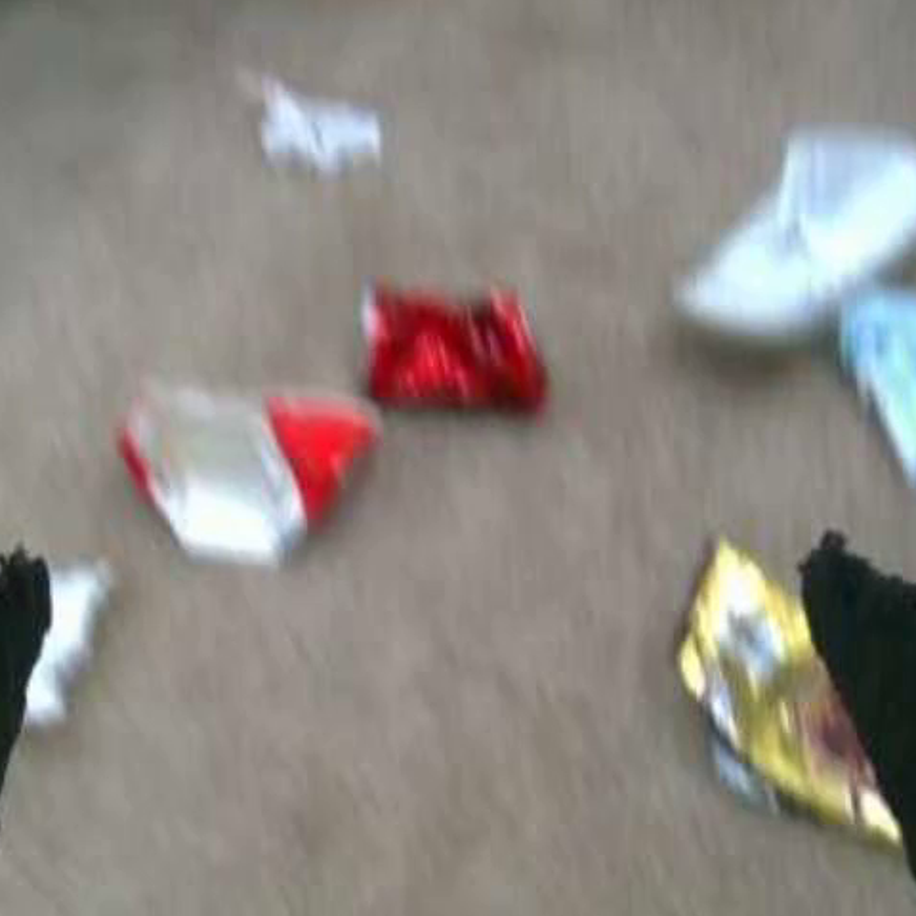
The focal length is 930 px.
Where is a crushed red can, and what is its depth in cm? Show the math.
Position in the image: (453, 350)
Opposite edges: (366, 345), (541, 351)
Apparent size = sqrt((541 - 366)**2 + (351 - 345)**2) = 175 px
True size ~ 10.8 cm
Depth = focal length * true size / apparent size = 930 * 10.8 / 175 = 57.4 cm
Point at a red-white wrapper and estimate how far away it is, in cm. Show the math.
Position in the image: (239, 464)
Opposite edges: (127, 467), (344, 485)
Apparent size = sqrt((344 - 127)**2 + (485 - 467)**2) = 218 px
True size ~ 13.0 cm
Depth = focal length * true size / apparent size = 930 * 13.0 / 218 = 55.5 cm
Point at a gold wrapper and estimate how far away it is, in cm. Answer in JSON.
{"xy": [771, 701], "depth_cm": 42.4}
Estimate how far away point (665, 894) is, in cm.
40.6
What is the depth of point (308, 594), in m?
0.518
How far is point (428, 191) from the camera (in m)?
0.744
